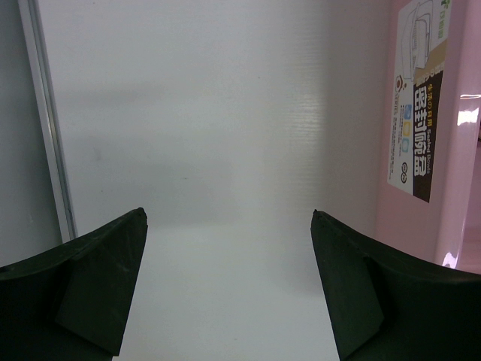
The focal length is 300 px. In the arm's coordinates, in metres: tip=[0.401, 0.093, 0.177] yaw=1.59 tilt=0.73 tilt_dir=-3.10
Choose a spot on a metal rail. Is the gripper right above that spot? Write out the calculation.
Metal rail: at (47, 128)
Spot straight below the gripper: (240, 176)
Gap right in the picture ~ -0.205 m
Gap up in the picture ~ 0.053 m
Picture right, in the arm's axes = (cos(yaw), sin(yaw)) = (cos(1.59), sin(1.59)) = (-0.019, 1.000)
Picture up, in the arm's axes = (-sin(yaw), cos(yaw)) = (-1.000, -0.019)
Move = gap right * picture right + gap up * picture up = -0.205 * (-0.019, 1.000) + 0.053 * (-1.000, -0.019) = (-0.049, -0.206) m
Goal = tip + move = (0.401, 0.093) + (-0.049, -0.206) = (0.352, -0.113) m
Length of the move = sqrt((-0.049)**2 + (-0.206)**2) = 0.212 m
Lined up (within 0.02 m)? 0.212 >= 0.02, so no
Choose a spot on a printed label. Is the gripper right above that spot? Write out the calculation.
Printed label: at (417, 98)
Spot straight below the gripper: (240, 176)
Gap right in the picture ~ 0.138 m
Gap up in the picture ~ 0.067 m
Picture right, in the arm's axes = (cos(yaw), sin(yaw)) = (cos(1.59), sin(1.59)) = (-0.019, 1.000)
Picture up, in the arm's axes = (-sin(yaw), cos(yaw)) = (-1.000, -0.019)
Move = gap right * picture right + gap up * picture up = 0.138 * (-0.019, 1.000) + 0.067 * (-1.000, -0.019) = (-0.070, 0.137) m
Goal = tip + move = (0.401, 0.093) + (-0.070, 0.137) = (0.331, 0.230) m
Length of the move = sqrt((-0.070)**2 + 0.137**2) = 0.154 m
Lined up (within 0.02 m)? 0.154 >= 0.02, so no
